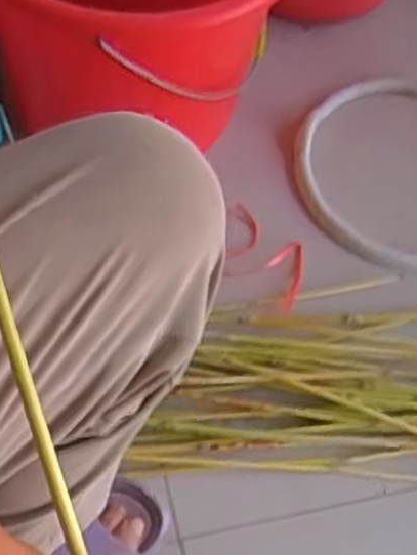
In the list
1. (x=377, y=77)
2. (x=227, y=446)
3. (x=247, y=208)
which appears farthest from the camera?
(x=377, y=77)

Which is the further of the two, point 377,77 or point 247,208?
point 377,77

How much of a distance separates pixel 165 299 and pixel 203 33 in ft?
1.163

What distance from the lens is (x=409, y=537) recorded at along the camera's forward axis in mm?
757

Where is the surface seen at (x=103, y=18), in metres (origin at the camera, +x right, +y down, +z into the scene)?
(-0.085, -0.210, 0.655)

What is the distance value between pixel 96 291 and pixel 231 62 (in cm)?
48.1

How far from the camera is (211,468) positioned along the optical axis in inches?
29.78

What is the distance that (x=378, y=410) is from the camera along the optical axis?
0.792m

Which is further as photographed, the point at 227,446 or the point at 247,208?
the point at 247,208

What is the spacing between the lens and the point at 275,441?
2.530 ft

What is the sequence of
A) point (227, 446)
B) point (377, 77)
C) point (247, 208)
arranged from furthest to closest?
point (377, 77)
point (247, 208)
point (227, 446)

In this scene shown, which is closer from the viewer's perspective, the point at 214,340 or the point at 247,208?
the point at 214,340

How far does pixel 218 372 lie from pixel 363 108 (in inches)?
16.23

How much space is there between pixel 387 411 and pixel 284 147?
0.325m

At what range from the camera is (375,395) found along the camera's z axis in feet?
2.607

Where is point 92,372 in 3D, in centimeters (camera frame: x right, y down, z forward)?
(-5.6, 4.5, 39.1)

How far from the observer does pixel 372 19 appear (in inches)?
41.70

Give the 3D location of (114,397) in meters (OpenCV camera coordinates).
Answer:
(-0.048, 0.061, 0.412)

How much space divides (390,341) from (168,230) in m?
0.507

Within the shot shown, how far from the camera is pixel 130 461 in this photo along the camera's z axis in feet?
2.464

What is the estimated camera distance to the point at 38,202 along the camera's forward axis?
1.169 ft

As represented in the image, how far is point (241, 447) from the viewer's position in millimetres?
765

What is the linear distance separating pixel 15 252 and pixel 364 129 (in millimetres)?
713
